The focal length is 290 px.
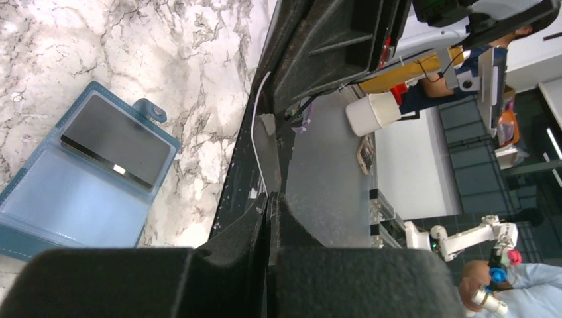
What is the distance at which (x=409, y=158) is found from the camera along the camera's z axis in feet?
8.317

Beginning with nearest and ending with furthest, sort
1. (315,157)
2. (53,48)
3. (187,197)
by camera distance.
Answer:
(53,48)
(187,197)
(315,157)

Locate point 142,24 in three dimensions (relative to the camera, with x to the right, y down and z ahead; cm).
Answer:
(-16.4, -16.2, 33.2)

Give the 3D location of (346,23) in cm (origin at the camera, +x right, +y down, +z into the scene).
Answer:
(3.6, -8.1, 16.7)

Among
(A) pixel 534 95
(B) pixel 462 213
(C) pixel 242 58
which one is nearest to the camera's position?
(C) pixel 242 58

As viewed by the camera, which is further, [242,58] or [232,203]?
[242,58]

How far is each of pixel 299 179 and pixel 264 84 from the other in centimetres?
39.7

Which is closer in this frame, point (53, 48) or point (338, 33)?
point (338, 33)

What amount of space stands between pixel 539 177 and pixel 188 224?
257.1cm

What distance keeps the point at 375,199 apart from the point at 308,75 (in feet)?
2.435

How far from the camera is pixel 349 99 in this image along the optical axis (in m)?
0.897

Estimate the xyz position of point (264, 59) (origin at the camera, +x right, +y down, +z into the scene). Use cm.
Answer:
(-1.0, -5.3, 14.9)

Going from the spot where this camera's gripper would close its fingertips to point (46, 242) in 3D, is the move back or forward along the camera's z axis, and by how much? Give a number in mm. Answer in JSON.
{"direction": "forward", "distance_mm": 53}

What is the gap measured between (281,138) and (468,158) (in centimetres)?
221.9

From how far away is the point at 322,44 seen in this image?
0.157 m

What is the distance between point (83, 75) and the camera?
26.3 cm

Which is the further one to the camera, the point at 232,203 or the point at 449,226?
the point at 449,226

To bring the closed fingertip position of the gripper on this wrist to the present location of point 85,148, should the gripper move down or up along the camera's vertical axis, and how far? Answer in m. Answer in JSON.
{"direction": "up", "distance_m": 0.030}

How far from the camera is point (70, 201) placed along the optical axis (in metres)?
0.220

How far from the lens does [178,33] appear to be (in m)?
0.375

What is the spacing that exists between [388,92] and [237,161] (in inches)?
30.65

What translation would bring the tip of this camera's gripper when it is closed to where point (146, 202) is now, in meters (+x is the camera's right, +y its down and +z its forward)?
(-0.123, 0.019, 0.121)

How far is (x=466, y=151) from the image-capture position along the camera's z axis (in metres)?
2.245

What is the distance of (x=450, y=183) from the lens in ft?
7.292

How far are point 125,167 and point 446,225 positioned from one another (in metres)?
2.279

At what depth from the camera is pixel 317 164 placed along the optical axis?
0.614 meters

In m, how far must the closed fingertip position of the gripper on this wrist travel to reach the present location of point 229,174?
0.252
